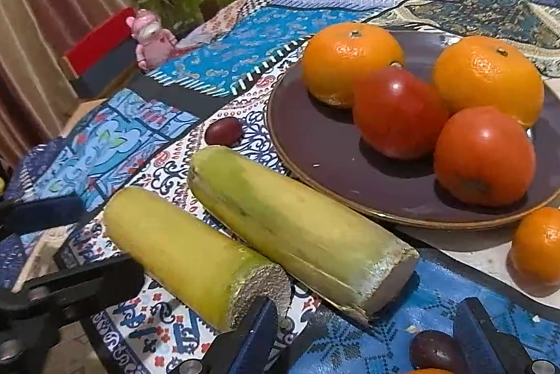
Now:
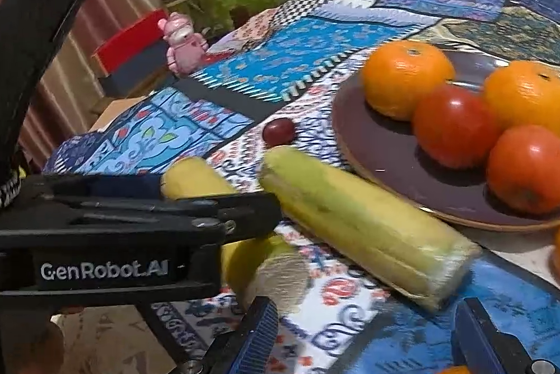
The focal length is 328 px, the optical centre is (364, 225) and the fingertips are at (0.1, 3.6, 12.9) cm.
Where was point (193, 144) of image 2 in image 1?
[140, 147]
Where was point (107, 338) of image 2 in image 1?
[55, 353]
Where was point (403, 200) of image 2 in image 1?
[333, 199]
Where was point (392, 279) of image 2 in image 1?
[318, 288]
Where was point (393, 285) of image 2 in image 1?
[321, 295]
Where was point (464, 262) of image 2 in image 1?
[393, 270]
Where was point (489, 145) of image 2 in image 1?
[436, 131]
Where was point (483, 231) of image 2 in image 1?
[428, 229]
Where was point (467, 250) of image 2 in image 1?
[397, 256]
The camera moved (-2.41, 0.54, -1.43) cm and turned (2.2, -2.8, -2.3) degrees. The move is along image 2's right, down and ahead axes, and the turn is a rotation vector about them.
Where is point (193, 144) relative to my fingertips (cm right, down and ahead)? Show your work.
In image 1: (140, 147)
Lens distortion: too large to triangulate
Depth by eye ≈ 23.2 cm
Right of the camera ≈ -13.8 cm
Down from the camera ≈ -6.5 cm
Offset = (right, down, depth) - fingertips = (-13.8, -6.5, 23.2) - (0.1, 3.6, 12.9) = (-13.9, -10.1, 10.3) cm
Between the fingers? no
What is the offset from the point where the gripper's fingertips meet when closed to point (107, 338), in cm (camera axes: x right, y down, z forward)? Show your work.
In image 1: (55, 353)
Lens distortion: too large to triangulate
Depth by eye ≈ 11.7 cm
Right of the camera ≈ -12.7 cm
Down from the camera ≈ 5.6 cm
Offset = (right, down, depth) - fingertips = (-12.7, 5.6, 11.7) - (0.1, 3.6, 12.9) = (-12.8, 2.0, -1.2) cm
Between the fingers? no
